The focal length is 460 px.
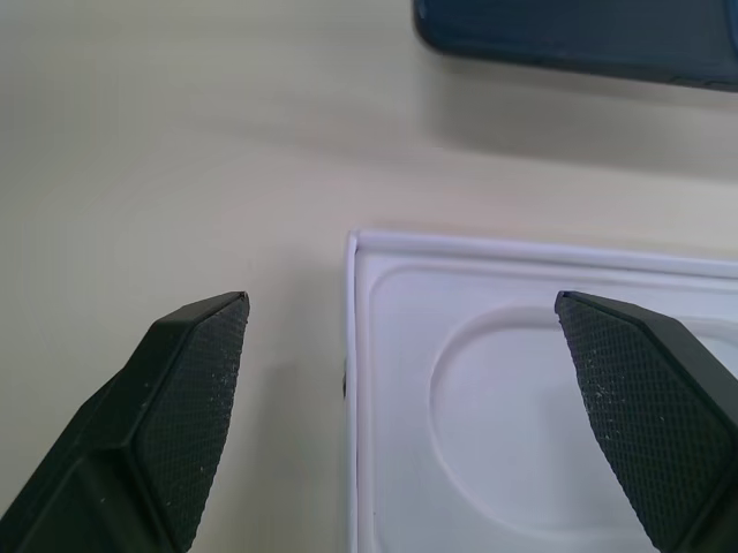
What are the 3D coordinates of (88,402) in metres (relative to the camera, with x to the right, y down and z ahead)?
(-0.037, 0.017, 0.061)

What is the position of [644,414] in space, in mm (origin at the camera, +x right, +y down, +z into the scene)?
(44, 22, 71)

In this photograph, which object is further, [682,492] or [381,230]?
[381,230]

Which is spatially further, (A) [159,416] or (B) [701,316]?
(B) [701,316]

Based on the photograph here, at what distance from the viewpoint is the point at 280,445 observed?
0.108 meters

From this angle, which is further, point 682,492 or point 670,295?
point 670,295

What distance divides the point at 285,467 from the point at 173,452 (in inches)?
1.87

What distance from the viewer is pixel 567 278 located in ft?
0.476

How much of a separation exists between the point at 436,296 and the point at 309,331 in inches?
1.52

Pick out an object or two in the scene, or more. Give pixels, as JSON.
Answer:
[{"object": "flat white insert", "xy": [542, 403]}]

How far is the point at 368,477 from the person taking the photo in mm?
111

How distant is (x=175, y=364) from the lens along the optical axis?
0.066m

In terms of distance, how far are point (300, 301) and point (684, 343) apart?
0.090 meters

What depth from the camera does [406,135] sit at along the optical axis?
0.169 meters

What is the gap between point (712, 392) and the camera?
6.0 cm

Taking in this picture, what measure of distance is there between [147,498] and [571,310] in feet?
0.278

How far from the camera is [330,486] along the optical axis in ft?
0.349

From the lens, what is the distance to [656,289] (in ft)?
0.475
